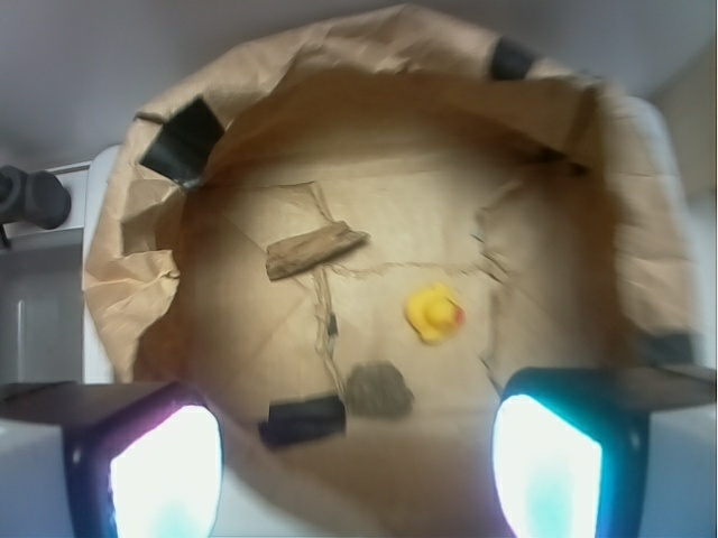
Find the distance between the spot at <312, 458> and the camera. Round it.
0.23 m

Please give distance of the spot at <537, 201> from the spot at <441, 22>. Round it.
0.13 m

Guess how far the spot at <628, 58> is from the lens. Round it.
0.20 m

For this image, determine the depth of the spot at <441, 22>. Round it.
0.16 m

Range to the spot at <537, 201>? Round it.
0.23 m

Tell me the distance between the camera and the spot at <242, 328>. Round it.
0.24 m

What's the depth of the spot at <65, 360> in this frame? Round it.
0.27 m

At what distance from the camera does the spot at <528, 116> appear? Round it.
0.18 m

